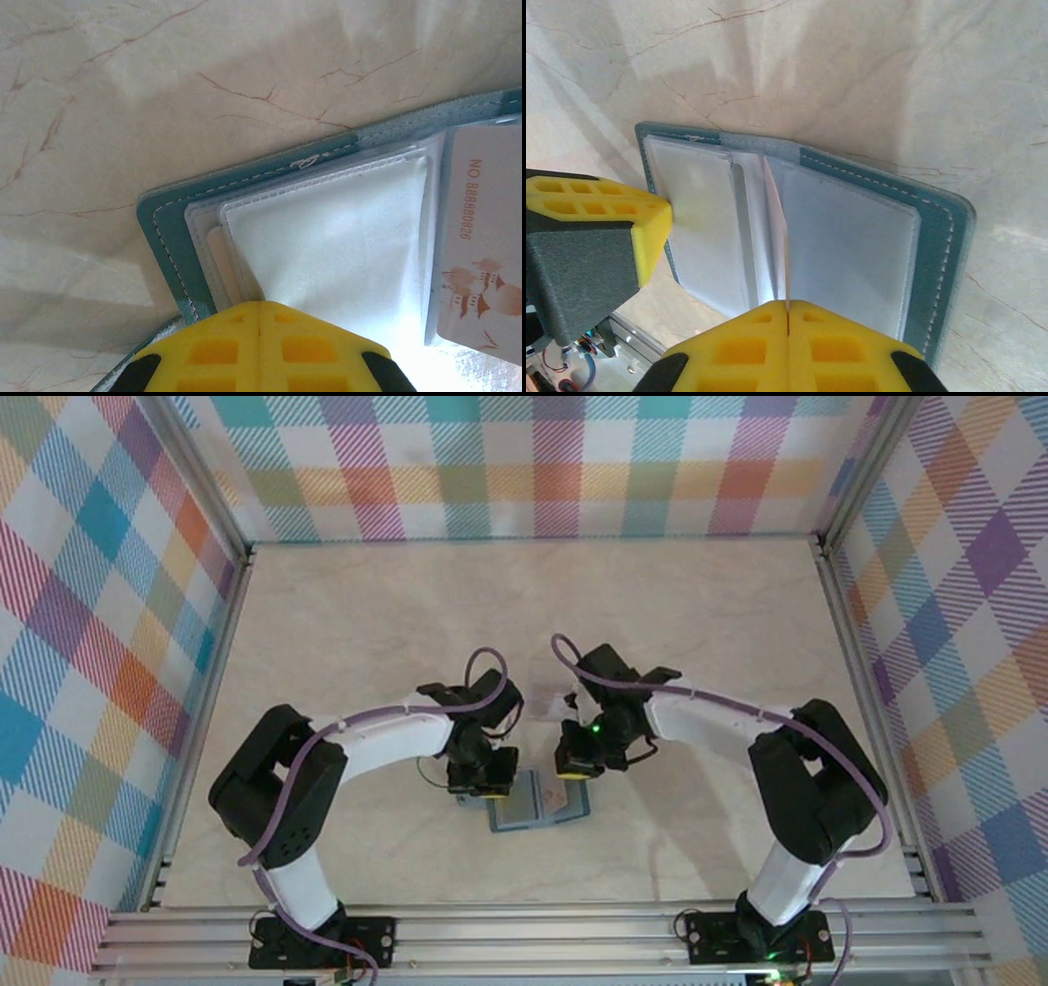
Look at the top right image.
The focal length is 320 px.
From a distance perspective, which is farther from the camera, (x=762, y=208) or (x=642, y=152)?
(x=642, y=152)

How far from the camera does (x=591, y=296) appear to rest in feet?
0.408

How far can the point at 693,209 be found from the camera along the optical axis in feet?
0.494

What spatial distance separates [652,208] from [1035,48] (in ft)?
0.478

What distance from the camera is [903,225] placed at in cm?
9.8

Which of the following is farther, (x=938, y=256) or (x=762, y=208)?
(x=762, y=208)

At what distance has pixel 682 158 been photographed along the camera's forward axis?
0.461ft

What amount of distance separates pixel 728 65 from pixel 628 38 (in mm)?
58

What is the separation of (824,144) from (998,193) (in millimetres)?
54

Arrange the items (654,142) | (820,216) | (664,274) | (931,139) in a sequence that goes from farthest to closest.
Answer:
(664,274)
(654,142)
(820,216)
(931,139)

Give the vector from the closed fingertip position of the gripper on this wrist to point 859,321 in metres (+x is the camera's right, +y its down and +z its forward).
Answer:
(0.028, 0.013, 0.030)

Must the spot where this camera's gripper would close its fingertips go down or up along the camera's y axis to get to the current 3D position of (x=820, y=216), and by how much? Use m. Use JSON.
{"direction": "up", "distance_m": 0.028}

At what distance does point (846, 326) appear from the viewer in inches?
2.86

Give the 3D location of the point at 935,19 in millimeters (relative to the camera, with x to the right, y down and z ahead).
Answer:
(38, -45, 80)

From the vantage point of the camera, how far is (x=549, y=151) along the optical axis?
0.238 m

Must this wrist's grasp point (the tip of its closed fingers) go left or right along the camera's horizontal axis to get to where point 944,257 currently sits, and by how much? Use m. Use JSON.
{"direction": "right", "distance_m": 0.048}

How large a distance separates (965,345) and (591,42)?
212 mm

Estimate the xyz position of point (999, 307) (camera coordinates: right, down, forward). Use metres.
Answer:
(0.070, 0.036, 0.103)

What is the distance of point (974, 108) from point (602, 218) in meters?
0.131

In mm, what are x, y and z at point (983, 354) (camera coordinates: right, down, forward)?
(71, 56, 113)

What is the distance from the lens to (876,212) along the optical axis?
0.101m

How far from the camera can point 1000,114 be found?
81 mm

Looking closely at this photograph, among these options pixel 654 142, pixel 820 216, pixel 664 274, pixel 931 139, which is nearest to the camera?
pixel 931 139

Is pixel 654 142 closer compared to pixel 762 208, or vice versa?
pixel 762 208

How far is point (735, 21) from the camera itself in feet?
0.362

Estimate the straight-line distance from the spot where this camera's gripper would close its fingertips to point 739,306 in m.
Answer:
0.077
